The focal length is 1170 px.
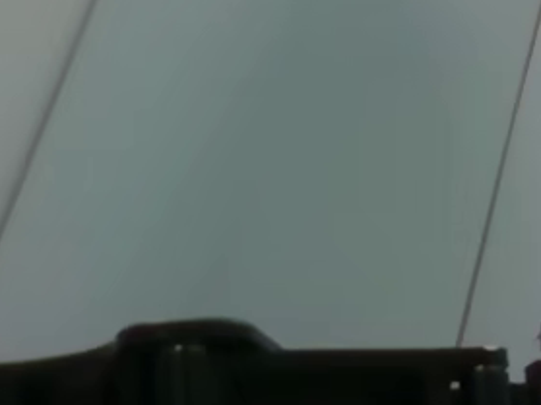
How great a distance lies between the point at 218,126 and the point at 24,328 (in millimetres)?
194

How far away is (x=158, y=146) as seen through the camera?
31.73 inches

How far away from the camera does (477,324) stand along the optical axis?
58.0 cm

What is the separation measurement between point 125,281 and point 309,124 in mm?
160

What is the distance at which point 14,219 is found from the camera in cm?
87.6

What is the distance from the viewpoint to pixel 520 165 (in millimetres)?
609

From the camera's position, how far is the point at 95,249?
798 millimetres

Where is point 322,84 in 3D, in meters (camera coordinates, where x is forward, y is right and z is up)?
(0.728, 0.033, 0.074)

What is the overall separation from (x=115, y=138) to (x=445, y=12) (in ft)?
0.893

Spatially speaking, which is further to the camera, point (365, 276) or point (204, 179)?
point (204, 179)

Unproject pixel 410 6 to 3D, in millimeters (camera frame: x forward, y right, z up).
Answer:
(710, 85, 120)

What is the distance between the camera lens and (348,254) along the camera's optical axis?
2.134 feet

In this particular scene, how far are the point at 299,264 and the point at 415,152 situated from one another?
92 millimetres

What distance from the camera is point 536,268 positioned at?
1.889 feet

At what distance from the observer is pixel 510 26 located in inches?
25.71

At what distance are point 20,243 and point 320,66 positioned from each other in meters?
0.271

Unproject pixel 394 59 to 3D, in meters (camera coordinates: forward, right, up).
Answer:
(0.698, 0.074, 0.086)

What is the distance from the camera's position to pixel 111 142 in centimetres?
84.4

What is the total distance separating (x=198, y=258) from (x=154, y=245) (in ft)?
0.152
